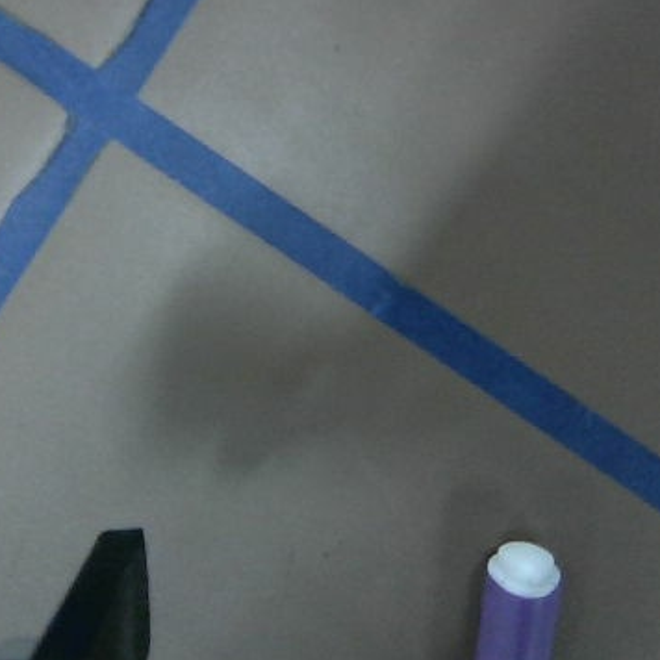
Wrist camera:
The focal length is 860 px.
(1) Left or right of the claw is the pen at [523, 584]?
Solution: right
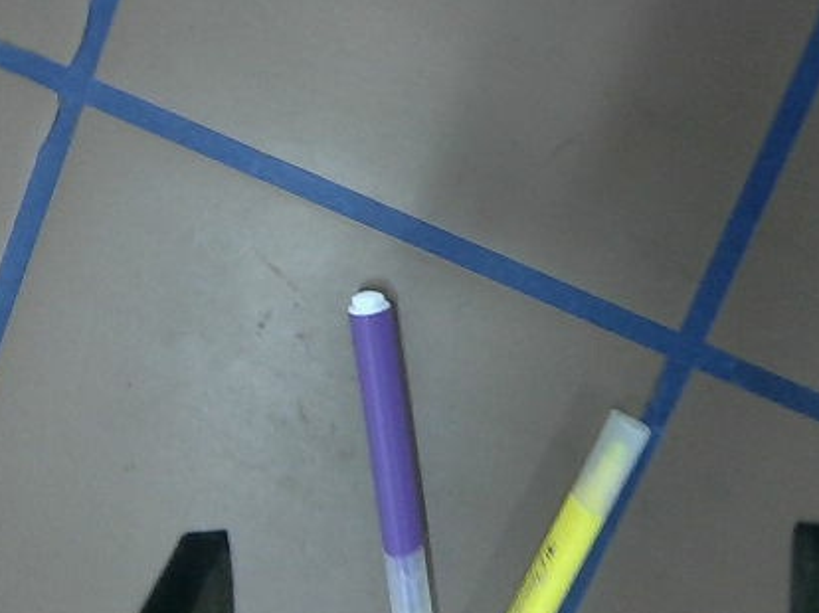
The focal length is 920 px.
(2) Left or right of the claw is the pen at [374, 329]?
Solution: left
